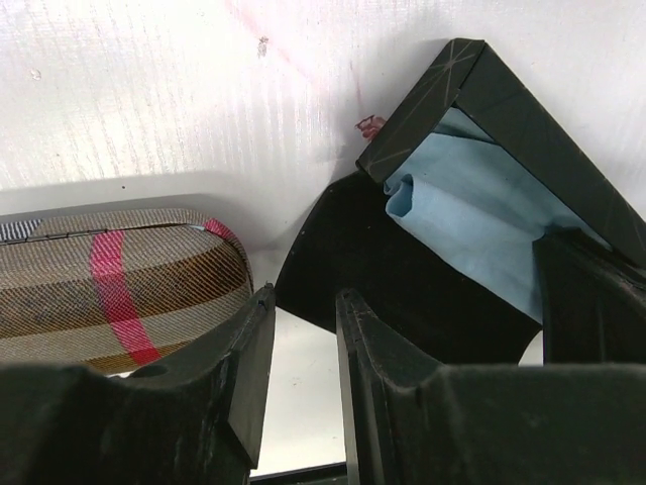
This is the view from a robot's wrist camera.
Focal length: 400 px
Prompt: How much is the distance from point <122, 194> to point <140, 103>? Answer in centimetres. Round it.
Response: 4

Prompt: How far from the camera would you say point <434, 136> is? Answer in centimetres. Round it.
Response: 14

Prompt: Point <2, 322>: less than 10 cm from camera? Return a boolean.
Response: False

